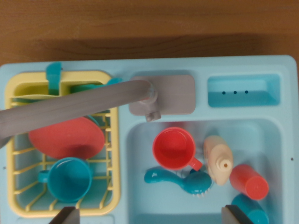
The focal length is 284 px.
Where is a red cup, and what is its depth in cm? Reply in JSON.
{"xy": [175, 148], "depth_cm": 42.6}
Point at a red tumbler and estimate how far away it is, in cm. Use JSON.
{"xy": [248, 182], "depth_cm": 37.6}
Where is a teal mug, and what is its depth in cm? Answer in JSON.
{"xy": [70, 179], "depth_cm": 42.1}
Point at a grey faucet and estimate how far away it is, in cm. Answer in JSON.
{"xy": [70, 107], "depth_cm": 18.6}
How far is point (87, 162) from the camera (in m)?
0.41
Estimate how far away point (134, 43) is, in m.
0.47
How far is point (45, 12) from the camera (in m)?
0.47
